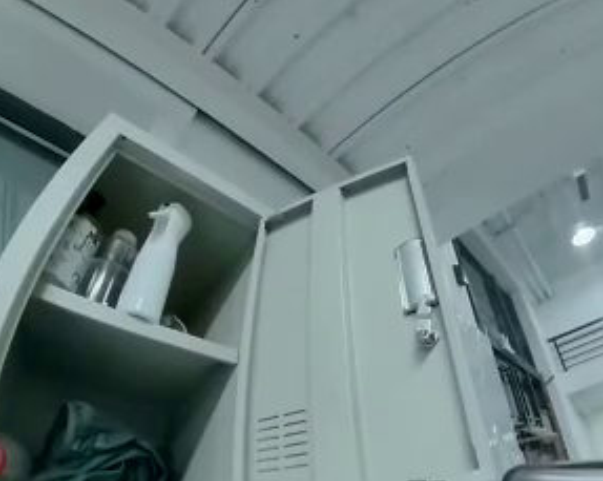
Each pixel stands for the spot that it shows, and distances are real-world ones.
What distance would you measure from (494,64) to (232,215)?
134.0cm

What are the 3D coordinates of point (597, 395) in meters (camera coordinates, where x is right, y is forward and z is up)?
(4.876, 3.307, -2.454)

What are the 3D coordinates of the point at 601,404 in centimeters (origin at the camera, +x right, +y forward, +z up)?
(506.8, 329.7, -266.5)

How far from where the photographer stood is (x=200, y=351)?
40.9 cm

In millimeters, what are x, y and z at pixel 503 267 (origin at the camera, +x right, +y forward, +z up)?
(3101, 4310, -304)

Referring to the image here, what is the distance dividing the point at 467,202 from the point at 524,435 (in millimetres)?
1811

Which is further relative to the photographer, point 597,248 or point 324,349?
point 597,248

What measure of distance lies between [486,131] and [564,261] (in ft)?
14.306

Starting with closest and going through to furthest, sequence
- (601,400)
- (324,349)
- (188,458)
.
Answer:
(324,349)
(188,458)
(601,400)

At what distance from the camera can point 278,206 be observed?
4.586 feet

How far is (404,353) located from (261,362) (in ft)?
0.608

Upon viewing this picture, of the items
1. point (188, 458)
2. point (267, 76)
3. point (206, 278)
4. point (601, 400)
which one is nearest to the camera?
point (188, 458)

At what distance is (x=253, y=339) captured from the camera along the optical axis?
39.9cm

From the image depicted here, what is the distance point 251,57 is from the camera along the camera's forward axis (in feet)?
4.481

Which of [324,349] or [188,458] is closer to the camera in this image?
[324,349]

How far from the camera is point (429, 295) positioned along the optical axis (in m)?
0.279

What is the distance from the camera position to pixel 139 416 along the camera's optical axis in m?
0.547

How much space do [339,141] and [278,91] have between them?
0.361 meters

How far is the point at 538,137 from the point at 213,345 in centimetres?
171.2

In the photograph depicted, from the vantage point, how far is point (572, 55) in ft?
3.460

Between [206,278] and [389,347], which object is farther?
[206,278]

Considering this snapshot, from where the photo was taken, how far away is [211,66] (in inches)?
53.36

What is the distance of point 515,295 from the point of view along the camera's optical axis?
4.457 metres
